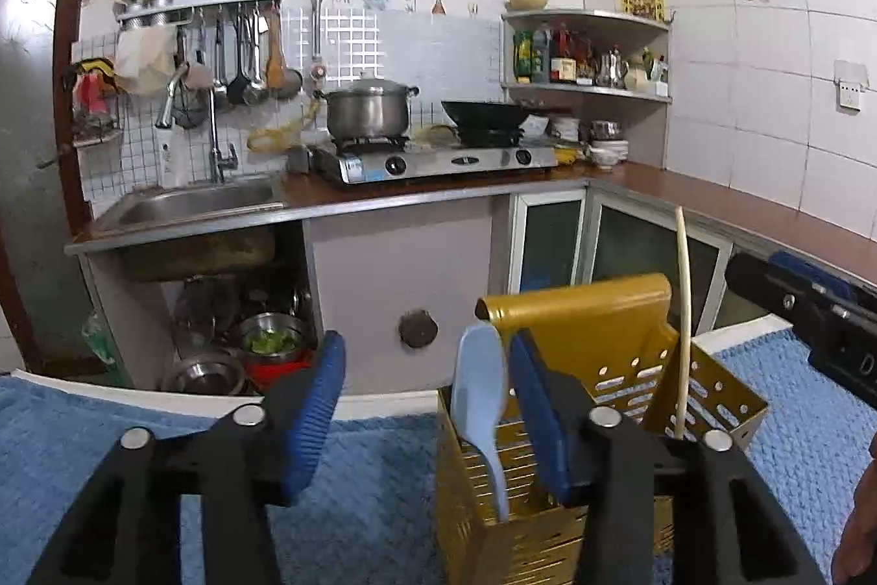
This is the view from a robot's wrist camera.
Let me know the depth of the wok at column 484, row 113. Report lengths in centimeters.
121.9 cm
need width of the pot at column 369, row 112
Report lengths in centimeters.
23.7 cm
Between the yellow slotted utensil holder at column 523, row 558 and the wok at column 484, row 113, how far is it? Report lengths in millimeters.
1233 mm
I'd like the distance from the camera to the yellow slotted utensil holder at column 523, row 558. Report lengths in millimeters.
113 mm
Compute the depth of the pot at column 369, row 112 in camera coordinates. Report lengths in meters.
1.059 m
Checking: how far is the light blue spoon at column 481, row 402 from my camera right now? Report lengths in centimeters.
15.1 cm
